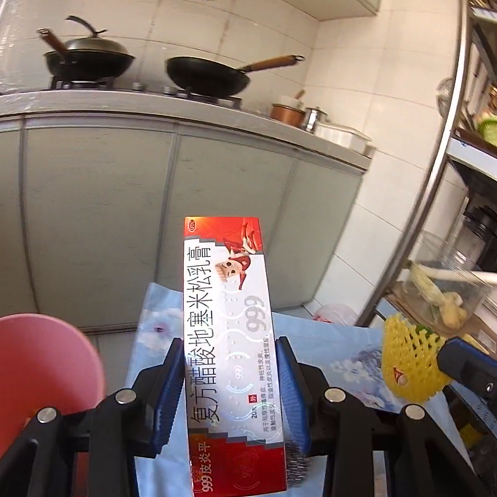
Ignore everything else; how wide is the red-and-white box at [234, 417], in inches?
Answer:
From the image, the width of the red-and-white box at [234, 417] is estimated at 1.5 in.
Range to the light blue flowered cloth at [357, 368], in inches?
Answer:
The depth of the light blue flowered cloth at [357, 368] is 15.1 in.
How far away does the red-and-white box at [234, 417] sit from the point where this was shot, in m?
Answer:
Along the camera's viewing axis, the red-and-white box at [234, 417] is 0.099 m out.
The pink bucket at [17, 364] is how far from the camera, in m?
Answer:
Along the camera's viewing axis, the pink bucket at [17, 364] is 0.299 m out.
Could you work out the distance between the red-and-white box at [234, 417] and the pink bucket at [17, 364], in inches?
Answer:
Straight-line distance, the red-and-white box at [234, 417] to the pink bucket at [17, 364]: 15.1 in.
